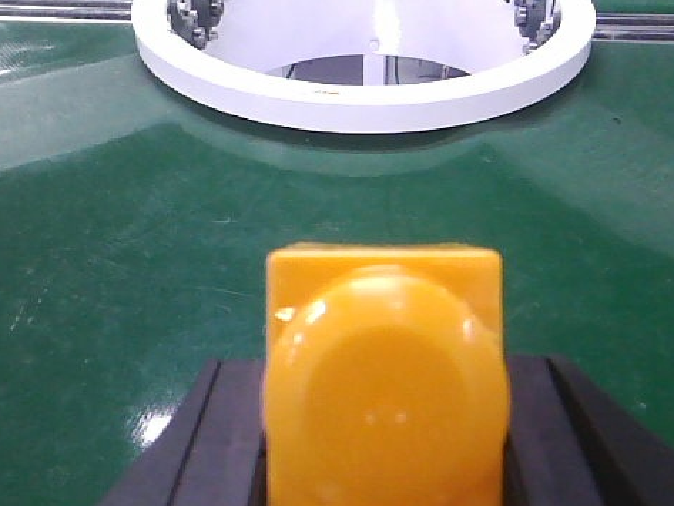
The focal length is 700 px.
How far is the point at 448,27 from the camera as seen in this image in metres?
1.181

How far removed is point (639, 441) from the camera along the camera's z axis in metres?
0.094

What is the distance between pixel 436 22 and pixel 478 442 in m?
1.197

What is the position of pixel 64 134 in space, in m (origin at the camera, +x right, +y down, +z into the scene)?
(-0.266, -0.117, 0.711)

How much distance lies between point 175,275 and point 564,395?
0.474 meters

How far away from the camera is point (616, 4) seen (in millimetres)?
955

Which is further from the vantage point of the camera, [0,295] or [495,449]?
[0,295]

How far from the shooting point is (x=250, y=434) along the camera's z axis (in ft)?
0.333

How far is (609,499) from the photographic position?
86 millimetres

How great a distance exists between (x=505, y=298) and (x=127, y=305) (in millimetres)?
276

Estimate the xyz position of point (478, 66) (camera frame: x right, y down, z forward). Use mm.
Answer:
(235, -312, 1153)

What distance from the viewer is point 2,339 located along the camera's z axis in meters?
0.506

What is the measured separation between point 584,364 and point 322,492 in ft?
1.390

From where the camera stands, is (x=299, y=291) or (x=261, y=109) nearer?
(x=299, y=291)

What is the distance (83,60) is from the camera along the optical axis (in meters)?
0.840

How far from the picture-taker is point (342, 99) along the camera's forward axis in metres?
0.678

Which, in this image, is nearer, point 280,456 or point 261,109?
point 280,456

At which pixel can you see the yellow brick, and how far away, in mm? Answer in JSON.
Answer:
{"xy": [384, 389], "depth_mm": 82}
